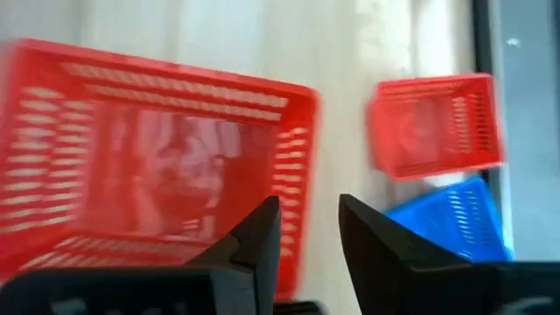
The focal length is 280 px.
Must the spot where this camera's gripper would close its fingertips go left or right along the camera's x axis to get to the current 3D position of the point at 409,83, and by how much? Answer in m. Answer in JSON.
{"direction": "right", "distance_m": 0.132}

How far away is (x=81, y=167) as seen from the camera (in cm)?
29.0

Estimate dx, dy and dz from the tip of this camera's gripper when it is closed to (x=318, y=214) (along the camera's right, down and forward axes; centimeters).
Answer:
(3.1, 5.3, 24.4)

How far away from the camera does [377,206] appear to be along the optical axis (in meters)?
0.367

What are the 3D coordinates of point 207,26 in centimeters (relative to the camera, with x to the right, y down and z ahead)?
(-9.4, -15.9, 34.3)

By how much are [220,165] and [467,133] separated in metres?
0.324

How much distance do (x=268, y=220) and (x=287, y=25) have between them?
334mm

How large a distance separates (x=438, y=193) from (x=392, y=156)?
0.071 m

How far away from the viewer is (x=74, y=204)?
0.941 feet

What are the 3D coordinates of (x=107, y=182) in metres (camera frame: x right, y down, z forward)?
(-0.189, 0.027, 0.299)

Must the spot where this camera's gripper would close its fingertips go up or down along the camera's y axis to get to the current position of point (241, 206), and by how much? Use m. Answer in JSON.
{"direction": "down", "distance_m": 0.037}

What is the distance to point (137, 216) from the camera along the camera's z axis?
0.993 feet

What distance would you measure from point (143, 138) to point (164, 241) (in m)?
0.114

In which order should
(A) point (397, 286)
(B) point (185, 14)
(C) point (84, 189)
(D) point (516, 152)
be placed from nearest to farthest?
(A) point (397, 286)
(C) point (84, 189)
(B) point (185, 14)
(D) point (516, 152)

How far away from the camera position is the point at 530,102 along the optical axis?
16.07 inches

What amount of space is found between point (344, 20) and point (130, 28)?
0.263 metres

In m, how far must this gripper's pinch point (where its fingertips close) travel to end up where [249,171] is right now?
0.219

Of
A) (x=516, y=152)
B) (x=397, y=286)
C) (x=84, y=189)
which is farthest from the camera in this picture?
(x=516, y=152)

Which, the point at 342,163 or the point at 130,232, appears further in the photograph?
the point at 342,163

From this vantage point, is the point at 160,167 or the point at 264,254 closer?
the point at 264,254

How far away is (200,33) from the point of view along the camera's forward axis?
0.342 meters

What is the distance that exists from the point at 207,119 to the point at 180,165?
5.9cm

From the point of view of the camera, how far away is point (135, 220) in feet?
0.991

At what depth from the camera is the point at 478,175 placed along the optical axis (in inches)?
15.38

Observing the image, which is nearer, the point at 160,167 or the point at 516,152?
the point at 160,167

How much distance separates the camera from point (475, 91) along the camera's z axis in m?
0.359

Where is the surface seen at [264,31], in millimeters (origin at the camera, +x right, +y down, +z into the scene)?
(-26, -156, 354)
